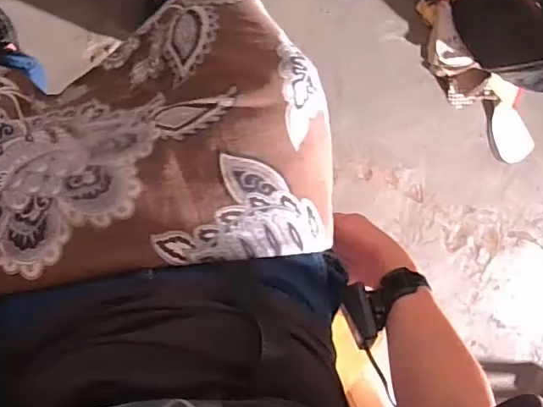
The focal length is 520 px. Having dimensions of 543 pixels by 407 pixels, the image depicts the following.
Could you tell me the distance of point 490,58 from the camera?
3.983ft

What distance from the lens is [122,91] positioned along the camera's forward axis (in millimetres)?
582

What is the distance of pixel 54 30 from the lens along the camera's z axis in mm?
999

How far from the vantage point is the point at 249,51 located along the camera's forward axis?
1.786 ft

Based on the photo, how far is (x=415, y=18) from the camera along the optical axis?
123.6 cm

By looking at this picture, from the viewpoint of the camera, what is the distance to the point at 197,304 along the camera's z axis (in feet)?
1.243

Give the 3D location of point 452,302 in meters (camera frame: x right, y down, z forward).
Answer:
(0.558, 0.280, 1.478)

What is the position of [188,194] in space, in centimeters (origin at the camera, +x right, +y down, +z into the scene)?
(-7.1, -0.8, 44.2)

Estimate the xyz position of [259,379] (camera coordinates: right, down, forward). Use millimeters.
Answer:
(-4, 117, 335)

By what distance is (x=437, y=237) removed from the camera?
4.551 ft

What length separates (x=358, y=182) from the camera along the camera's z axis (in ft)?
4.202

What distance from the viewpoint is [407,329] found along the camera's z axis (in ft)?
1.647
